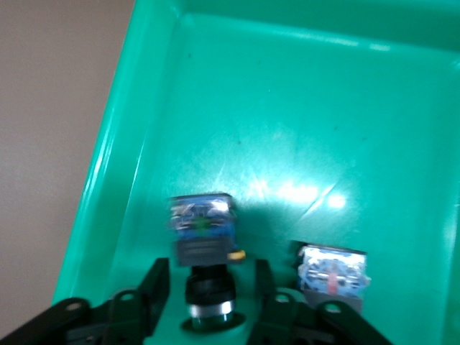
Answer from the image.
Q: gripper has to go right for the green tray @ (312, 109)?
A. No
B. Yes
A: B
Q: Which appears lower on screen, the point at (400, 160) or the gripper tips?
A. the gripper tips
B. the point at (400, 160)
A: A
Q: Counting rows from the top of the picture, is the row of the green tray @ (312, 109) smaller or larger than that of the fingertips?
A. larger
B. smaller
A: B
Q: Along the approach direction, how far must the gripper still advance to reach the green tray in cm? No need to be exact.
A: 4 cm.
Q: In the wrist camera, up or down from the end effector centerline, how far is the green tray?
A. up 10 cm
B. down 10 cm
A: A
